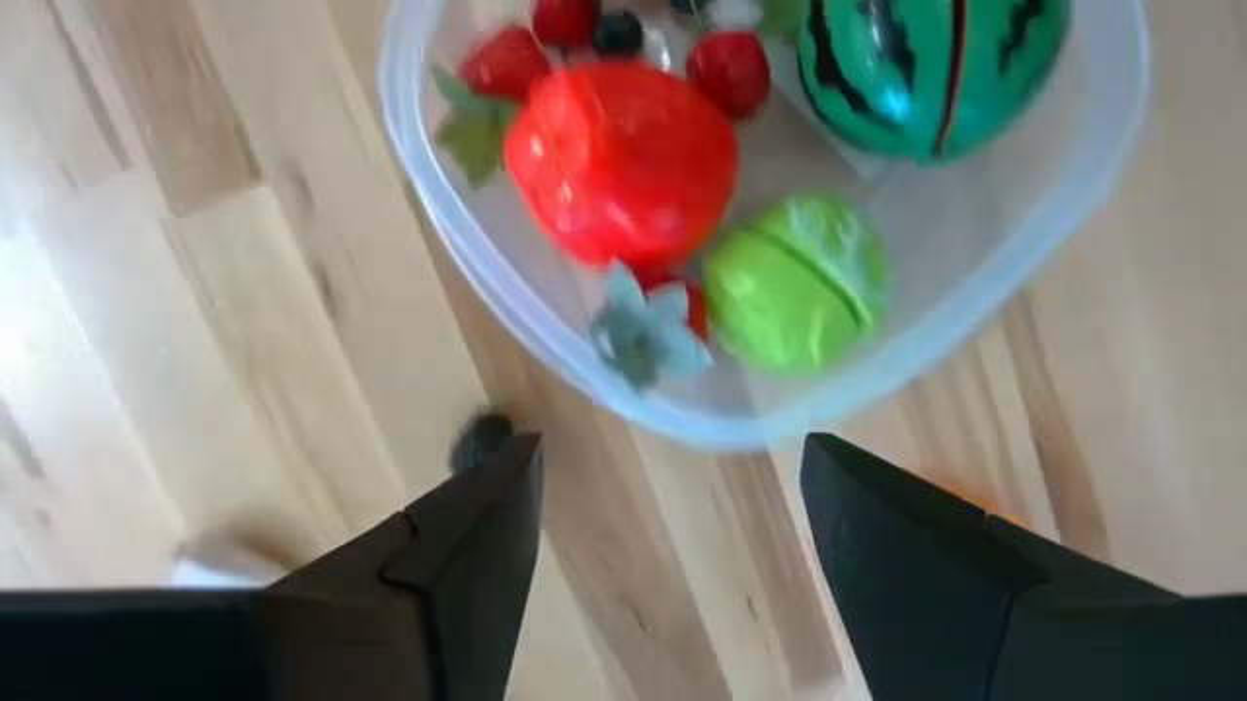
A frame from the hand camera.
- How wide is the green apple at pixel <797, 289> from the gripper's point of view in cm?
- About 5.3 cm across.
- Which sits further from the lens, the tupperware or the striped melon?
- I'd go with the tupperware.
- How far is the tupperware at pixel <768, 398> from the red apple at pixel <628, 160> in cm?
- They're about 10.5 cm apart.
